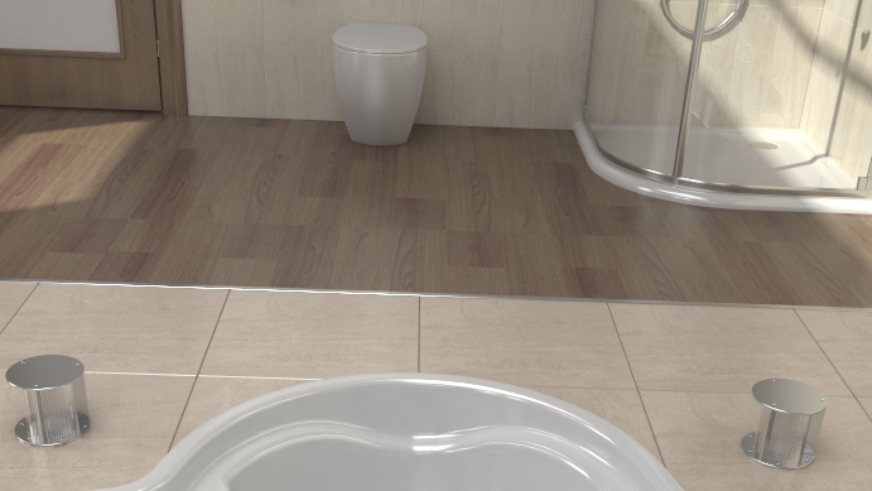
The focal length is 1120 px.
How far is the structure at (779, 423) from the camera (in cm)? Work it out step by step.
Opposite edges: (793, 379), (776, 466)
True size ≈ 18.3 cm
Apparent size = sqrt((793 - 776)^2 + (466 - 379)^2) = 89 px
Distance = focal length * true size / apparent size = 1120 * 18.3 / 89 = 230.3 cm
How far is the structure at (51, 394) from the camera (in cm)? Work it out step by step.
Opposite edges: (46, 354), (46, 446)
True size ≈ 18.6 cm
Apparent size = 446 - 354 = 92 px
Distance = focal length * true size / apparent size = 1120 * 18.6 / 92 = 226.4 cm
